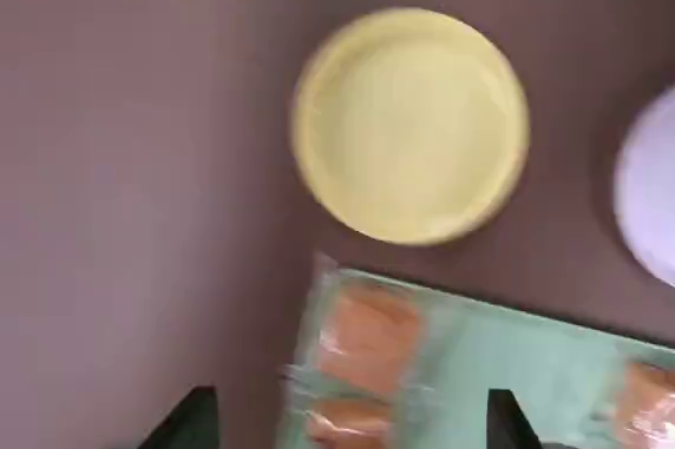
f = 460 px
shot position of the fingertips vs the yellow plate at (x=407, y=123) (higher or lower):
lower
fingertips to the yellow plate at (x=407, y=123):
11.0 inches
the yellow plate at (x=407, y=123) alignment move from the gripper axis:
1.1 inches right / 4.9 inches up
